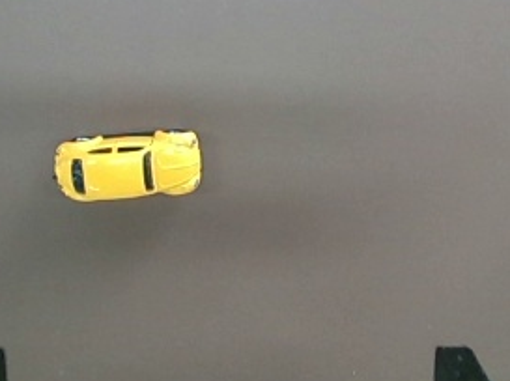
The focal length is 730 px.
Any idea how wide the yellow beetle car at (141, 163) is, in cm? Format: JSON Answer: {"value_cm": 4.7}
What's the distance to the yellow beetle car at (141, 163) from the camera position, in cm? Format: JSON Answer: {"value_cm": 51.5}
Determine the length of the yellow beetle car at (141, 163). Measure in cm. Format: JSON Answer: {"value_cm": 10.5}
